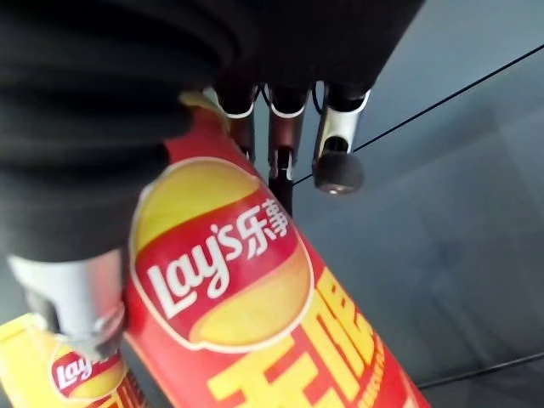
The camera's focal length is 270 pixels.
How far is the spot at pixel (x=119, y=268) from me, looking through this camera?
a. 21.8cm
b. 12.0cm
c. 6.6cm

c.

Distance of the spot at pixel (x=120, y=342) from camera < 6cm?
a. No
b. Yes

a.

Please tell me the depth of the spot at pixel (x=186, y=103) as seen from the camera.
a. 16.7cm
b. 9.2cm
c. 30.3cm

b.

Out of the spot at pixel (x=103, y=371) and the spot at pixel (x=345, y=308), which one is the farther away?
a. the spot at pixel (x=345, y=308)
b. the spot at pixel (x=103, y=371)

b.

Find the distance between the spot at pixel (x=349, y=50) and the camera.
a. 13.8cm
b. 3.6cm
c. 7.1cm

c.

